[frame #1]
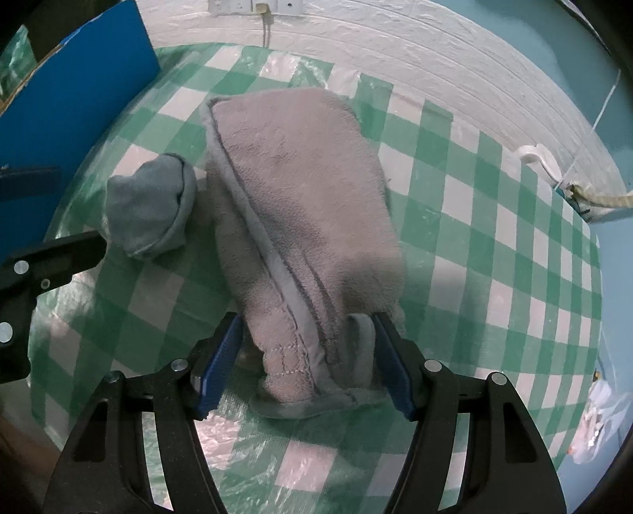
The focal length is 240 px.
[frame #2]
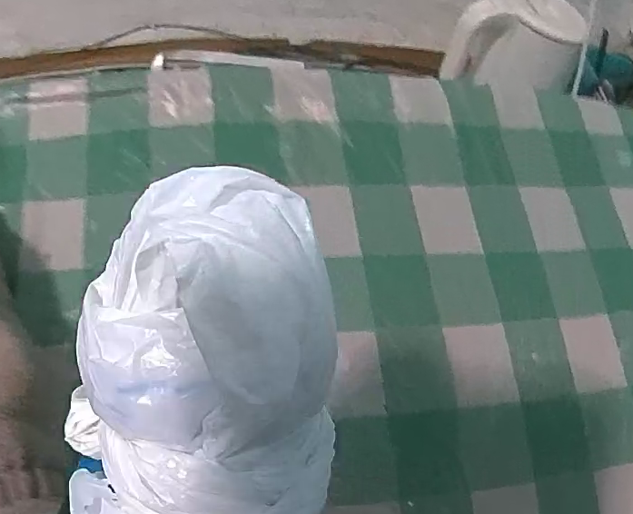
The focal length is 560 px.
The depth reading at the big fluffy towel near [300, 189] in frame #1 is 12cm.
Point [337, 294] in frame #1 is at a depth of 11cm.
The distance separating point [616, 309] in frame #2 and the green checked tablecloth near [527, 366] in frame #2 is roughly 6cm.
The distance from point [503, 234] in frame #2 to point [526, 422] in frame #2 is 9cm.
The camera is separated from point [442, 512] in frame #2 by 19cm.
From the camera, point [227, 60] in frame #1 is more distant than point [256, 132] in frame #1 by 4cm.
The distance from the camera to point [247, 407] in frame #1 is 11cm.
